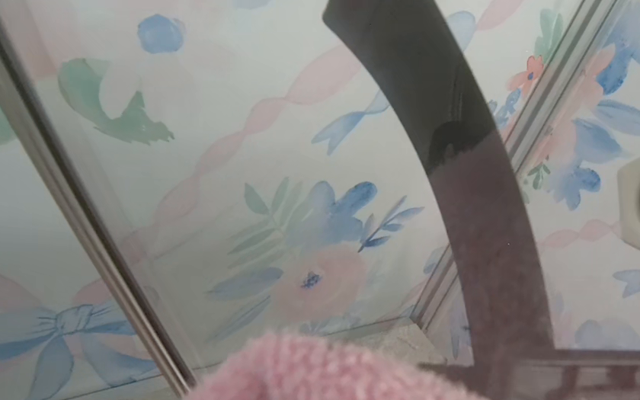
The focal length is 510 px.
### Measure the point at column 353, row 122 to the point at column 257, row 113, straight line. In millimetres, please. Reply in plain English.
The point at column 257, row 113 lies at a distance from the point at column 353, row 122 of about 111 mm.

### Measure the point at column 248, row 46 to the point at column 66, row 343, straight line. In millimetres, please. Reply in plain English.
The point at column 66, row 343 lies at a distance from the point at column 248, row 46 of about 299 mm.

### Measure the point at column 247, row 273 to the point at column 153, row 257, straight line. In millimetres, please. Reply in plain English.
The point at column 153, row 257 lies at a distance from the point at column 247, row 273 of about 107 mm.

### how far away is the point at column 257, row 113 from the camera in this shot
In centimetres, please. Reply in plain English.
Relative to the camera, the point at column 257, row 113 sits at a depth of 48.4 cm.

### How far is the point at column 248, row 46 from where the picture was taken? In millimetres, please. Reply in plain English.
Along the camera's viewing axis, the point at column 248, row 46 is 446 mm out.

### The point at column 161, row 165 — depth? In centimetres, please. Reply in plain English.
The distance between the lens and the point at column 161, row 165 is 46.9 cm.

